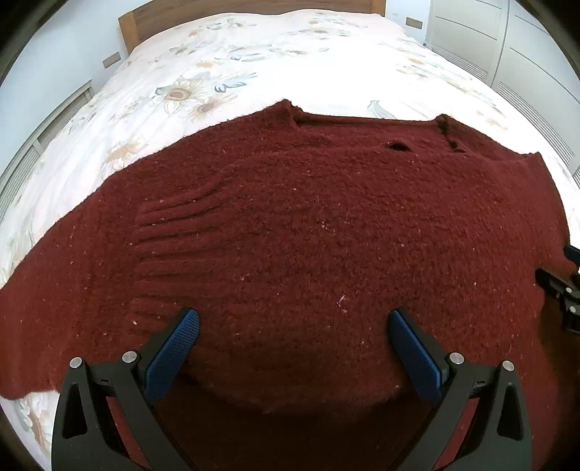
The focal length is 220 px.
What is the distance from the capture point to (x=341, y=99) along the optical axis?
180 millimetres
